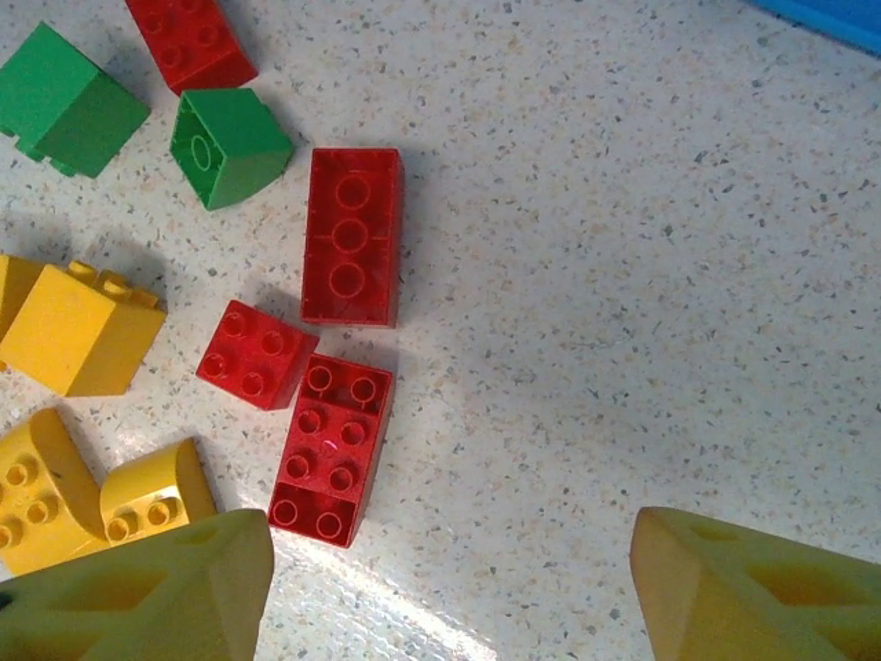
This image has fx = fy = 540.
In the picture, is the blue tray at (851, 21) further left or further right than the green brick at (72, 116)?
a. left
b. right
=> b.
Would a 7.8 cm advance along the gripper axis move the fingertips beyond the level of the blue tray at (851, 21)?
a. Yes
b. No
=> b.
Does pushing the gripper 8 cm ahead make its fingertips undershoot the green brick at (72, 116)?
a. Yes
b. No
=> a.
